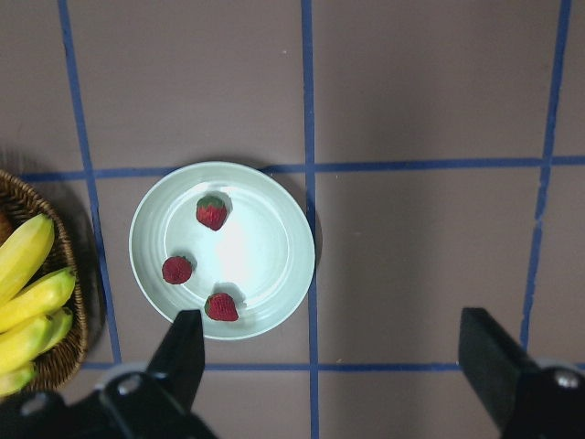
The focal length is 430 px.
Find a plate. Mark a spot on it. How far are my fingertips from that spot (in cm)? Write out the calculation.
Where the fingertips would meet: at (330, 321), depth ~ 15.9 cm
Plate: at (257, 260), depth ~ 46.6 cm
Ahead = object depth - fingertip depth = 46.6 - 15.9 = 30.7 cm
Right of the fingertips ~ -5.8 cm
Down from the fingertips ~ 0.7 cm
Total distance = sqrt(ahead**2 + right**2 + down**2) = sqrt(30.7**2 + (-5.8)**2 + 0.7**2) = 31.3 cm
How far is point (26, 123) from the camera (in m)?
0.446
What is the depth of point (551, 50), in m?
0.401
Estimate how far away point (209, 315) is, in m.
0.469
